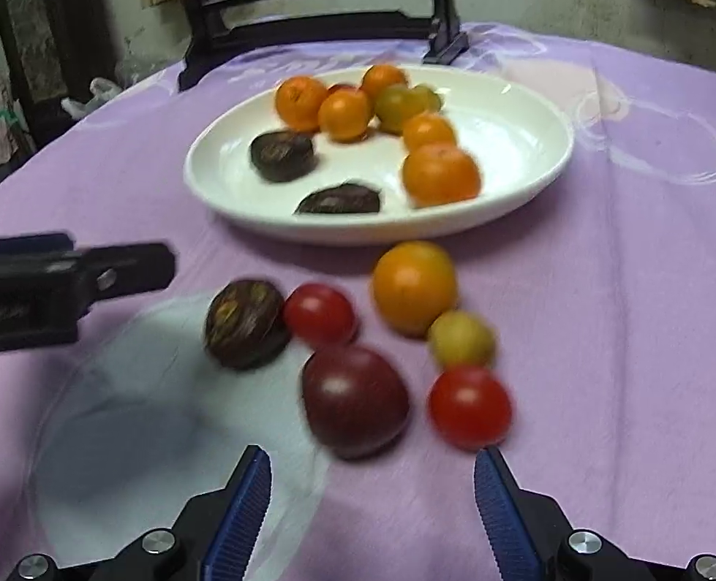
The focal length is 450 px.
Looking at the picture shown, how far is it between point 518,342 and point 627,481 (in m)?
0.07

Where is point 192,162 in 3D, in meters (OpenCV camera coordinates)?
(-0.108, -0.085, 0.274)

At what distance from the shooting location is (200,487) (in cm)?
15.4

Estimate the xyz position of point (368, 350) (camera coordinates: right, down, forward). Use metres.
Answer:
(0.003, 0.020, 0.150)

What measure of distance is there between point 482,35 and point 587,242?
42.9 centimetres

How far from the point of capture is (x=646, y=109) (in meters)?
0.32

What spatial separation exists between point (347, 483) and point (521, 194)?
15.2 centimetres

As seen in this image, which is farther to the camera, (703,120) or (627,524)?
(703,120)

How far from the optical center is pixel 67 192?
1.203 feet

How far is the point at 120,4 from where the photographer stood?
1217mm

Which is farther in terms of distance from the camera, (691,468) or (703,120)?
(703,120)

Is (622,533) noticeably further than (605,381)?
No

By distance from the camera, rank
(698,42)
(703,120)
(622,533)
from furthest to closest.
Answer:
1. (698,42)
2. (703,120)
3. (622,533)

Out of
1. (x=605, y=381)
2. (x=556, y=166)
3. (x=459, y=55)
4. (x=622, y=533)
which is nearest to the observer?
(x=622, y=533)

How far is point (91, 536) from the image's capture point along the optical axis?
13.9 centimetres

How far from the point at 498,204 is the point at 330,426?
0.421 feet

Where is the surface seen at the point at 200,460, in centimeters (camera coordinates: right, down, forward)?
(-6.3, 6.6, 16.3)

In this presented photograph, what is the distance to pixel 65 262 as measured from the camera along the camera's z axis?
9.4 cm

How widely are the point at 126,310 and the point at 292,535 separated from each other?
0.533 ft

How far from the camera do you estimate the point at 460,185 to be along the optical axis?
0.22 m

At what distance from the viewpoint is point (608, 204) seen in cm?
23.8

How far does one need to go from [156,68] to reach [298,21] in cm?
114.8

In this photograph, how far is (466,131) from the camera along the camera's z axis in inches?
12.34
